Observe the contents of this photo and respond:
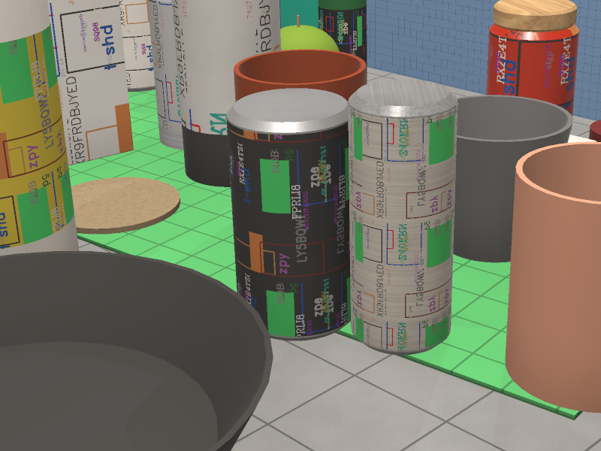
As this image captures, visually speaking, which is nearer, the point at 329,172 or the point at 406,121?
the point at 406,121

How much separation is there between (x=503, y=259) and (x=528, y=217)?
0.163 meters

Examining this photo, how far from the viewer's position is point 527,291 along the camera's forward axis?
49.7 centimetres

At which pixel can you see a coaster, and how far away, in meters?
[122, 204], 0.738 meters

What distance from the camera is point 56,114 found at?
603 mm

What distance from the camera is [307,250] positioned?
1.777ft

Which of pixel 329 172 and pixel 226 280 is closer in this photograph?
pixel 329 172

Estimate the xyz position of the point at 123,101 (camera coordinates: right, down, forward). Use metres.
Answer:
(-0.138, -0.097, 0.833)

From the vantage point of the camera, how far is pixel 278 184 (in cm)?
52.7

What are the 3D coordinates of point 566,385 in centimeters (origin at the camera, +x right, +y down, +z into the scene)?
(12.4, 7.5, 49.7)

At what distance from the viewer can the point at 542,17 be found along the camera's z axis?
0.801 metres

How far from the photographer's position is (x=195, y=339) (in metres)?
0.539

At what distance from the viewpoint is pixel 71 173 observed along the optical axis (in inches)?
31.85

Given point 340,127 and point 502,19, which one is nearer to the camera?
point 340,127

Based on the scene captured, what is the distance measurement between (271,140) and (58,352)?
0.162 meters

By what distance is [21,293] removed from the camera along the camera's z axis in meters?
0.573

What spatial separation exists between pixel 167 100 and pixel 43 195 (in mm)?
255

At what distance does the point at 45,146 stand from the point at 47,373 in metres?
0.131
